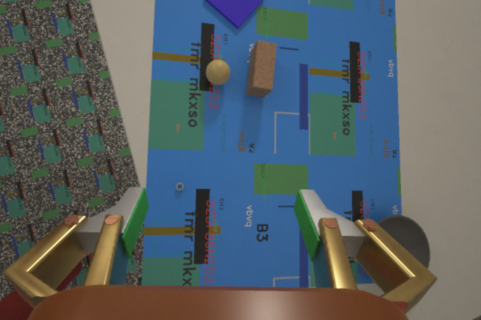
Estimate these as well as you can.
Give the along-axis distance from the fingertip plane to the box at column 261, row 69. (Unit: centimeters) 25.2cm
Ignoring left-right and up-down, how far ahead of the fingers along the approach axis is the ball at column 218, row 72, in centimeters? 24.2cm
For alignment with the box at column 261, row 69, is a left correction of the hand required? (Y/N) N
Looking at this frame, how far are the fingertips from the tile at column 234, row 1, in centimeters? 34.8cm
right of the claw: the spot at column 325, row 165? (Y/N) Y
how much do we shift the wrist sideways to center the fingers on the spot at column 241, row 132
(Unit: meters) right: 0.027m
